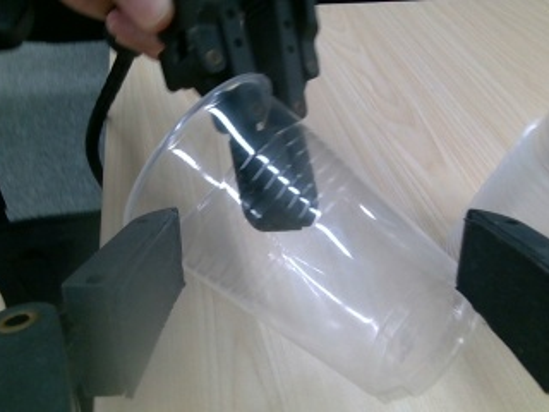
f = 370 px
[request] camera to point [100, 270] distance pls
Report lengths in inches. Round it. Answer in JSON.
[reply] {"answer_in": 3}
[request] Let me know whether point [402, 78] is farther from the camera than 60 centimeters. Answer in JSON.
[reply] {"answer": false}
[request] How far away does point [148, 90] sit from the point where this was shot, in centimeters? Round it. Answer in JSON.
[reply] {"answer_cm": 34}
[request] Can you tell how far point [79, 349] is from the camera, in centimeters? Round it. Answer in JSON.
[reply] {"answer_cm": 7}
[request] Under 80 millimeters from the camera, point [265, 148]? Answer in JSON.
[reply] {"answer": false}
